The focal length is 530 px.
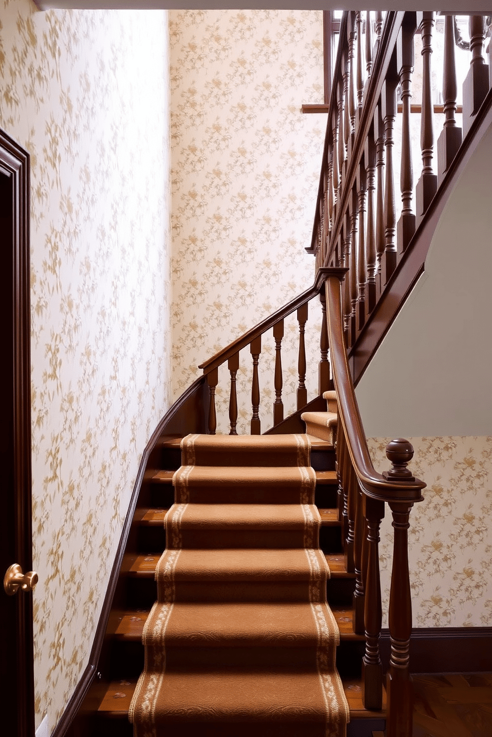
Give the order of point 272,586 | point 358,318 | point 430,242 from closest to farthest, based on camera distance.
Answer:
point 430,242
point 272,586
point 358,318

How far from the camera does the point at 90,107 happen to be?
203 cm

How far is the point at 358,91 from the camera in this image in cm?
284

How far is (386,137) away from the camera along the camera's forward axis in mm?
2264

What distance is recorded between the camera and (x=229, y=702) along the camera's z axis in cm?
190

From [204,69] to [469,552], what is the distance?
4.64 metres

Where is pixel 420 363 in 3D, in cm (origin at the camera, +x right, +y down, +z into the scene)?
(89, -3, 270)

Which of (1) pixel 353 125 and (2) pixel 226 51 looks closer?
(1) pixel 353 125

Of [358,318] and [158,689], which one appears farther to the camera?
[358,318]

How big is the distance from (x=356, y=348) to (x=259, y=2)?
1787 millimetres

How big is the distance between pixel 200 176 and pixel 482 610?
13.8ft

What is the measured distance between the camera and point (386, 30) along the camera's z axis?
2.17 m

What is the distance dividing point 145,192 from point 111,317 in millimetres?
1257

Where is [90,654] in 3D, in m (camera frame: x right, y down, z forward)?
(-0.58, 1.07, 1.96)

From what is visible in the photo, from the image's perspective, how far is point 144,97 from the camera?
3.27 m

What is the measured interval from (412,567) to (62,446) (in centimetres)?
312

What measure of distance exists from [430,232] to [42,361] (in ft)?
4.57

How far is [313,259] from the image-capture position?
15.7 feet

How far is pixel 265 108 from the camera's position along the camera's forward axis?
4.78 meters

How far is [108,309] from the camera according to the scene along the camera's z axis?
7.49 feet

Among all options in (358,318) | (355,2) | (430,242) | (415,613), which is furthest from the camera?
(415,613)

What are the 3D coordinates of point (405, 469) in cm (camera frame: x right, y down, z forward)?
(53, 34, 176)

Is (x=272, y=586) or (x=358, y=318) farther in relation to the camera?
(x=358, y=318)
